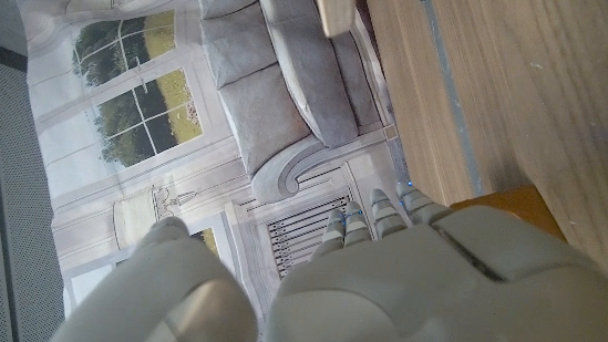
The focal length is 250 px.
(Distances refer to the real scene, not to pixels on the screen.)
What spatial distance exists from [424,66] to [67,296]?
2.827 feet

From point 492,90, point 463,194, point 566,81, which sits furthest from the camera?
point 463,194

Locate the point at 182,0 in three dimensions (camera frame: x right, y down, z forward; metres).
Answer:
(-0.308, -0.399, 0.657)

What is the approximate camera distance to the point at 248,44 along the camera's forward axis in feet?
1.848

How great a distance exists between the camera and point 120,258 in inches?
23.27

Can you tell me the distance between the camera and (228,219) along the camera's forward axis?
0.553 m

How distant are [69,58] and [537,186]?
94.0cm

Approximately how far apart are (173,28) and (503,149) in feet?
2.302

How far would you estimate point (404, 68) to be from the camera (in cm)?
37.3

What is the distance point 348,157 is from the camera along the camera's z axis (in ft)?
1.695

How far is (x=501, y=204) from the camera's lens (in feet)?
0.512

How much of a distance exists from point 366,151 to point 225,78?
13.54 inches

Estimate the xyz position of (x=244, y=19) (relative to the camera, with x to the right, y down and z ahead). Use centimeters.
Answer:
(-14.0, -33.0, 60.2)

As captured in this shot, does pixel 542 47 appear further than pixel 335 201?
No

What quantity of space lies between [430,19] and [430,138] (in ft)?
0.436

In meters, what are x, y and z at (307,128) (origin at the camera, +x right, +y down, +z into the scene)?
(0.009, -0.082, 0.532)

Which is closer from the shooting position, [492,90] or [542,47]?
[542,47]

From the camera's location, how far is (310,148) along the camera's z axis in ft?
1.743

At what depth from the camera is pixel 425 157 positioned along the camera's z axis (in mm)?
359

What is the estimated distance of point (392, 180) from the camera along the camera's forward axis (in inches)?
19.56

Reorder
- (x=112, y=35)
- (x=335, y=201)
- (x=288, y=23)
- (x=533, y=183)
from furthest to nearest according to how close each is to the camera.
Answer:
(x=112, y=35) > (x=288, y=23) > (x=335, y=201) > (x=533, y=183)

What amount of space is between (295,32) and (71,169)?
24.27 inches

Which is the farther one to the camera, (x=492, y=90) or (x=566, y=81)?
(x=492, y=90)
